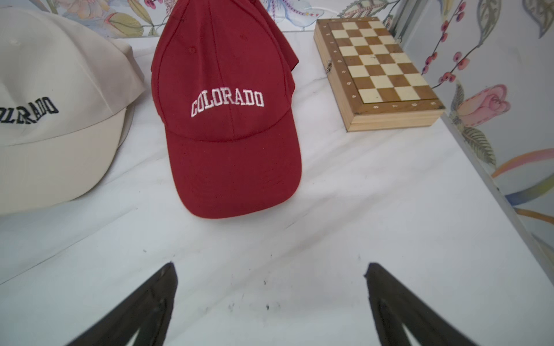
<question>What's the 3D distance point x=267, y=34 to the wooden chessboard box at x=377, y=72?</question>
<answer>17.8 cm.</answer>
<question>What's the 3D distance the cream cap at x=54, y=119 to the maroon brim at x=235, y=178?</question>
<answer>21.7 cm.</answer>
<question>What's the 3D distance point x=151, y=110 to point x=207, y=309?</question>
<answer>26.3 cm.</answer>
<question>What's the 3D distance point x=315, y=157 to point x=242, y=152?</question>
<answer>9.7 cm.</answer>
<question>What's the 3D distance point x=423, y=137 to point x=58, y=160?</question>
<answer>45.2 cm.</answer>
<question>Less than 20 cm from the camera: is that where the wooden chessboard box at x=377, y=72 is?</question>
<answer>Nope.</answer>
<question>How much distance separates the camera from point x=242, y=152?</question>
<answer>21.3 cm.</answer>
